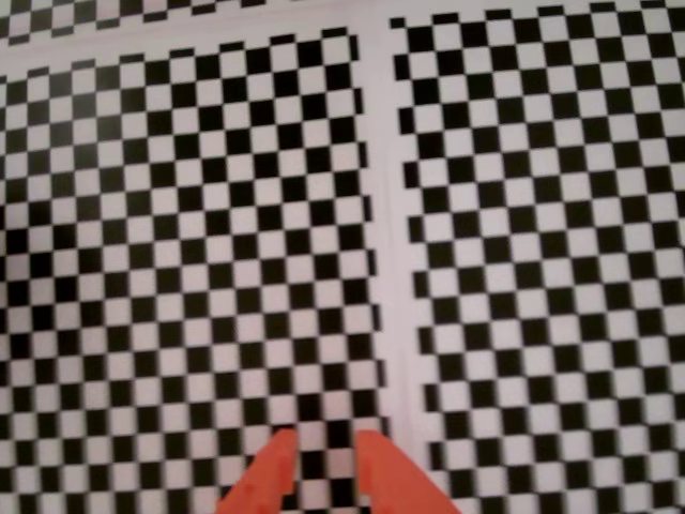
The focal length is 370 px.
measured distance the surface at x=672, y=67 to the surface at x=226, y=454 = 14.9 cm
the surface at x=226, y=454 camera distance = 9.2 cm
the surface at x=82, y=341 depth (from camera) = 9.4 cm
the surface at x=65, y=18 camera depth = 9.6 cm
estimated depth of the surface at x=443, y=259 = 9.2 cm
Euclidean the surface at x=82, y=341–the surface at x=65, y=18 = 8.5 cm
